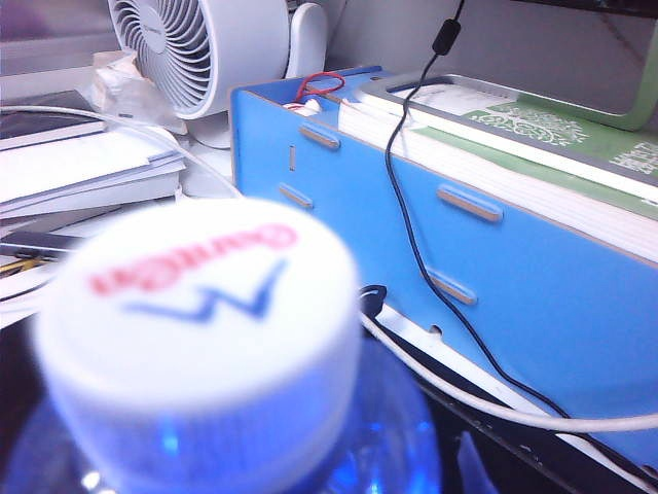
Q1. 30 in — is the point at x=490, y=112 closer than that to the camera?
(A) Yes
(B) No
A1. A

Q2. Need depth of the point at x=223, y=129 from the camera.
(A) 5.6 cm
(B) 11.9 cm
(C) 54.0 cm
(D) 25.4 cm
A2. C

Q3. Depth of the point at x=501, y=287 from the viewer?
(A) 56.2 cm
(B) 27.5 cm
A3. B

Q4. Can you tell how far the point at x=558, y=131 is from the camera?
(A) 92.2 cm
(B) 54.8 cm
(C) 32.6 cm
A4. C

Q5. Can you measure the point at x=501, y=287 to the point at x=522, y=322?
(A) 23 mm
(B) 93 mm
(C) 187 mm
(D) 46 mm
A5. A

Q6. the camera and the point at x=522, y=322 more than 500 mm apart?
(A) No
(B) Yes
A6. A

